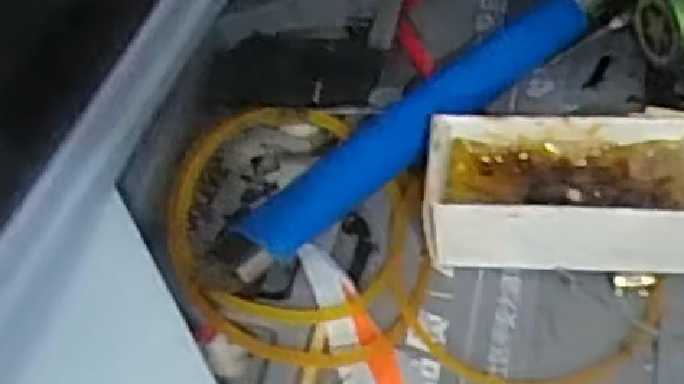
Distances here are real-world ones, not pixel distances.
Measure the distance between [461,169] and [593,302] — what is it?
32 mm

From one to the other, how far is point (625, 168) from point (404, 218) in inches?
1.57

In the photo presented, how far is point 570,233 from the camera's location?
6.63 inches

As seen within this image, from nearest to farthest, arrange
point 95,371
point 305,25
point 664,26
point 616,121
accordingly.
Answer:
point 95,371 < point 616,121 < point 664,26 < point 305,25

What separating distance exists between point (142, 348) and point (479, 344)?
5.6 cm

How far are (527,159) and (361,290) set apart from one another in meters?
0.04

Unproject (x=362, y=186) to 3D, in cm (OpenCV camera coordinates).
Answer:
(0.4, -0.1, 18.0)

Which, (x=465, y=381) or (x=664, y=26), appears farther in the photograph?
(x=664, y=26)

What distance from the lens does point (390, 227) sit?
0.608 feet

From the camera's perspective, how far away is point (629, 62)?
209 mm

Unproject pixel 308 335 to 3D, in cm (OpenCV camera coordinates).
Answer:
(-0.6, 2.4, 16.8)

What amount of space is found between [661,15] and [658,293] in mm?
56

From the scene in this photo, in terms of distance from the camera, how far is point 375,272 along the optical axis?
0.18 m

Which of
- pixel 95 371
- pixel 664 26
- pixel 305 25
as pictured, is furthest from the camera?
pixel 305 25

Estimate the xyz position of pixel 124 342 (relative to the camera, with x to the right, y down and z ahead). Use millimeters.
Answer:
(-33, 23, 152)

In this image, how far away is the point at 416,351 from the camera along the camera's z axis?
16.9 centimetres

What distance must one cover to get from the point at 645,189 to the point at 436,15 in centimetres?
6.7

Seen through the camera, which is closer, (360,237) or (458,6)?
(360,237)

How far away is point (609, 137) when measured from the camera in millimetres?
178

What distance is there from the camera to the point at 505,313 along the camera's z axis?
0.17 metres

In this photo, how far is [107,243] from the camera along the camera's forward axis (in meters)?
0.16

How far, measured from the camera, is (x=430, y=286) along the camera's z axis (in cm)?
17.8

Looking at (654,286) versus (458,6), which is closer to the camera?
(654,286)
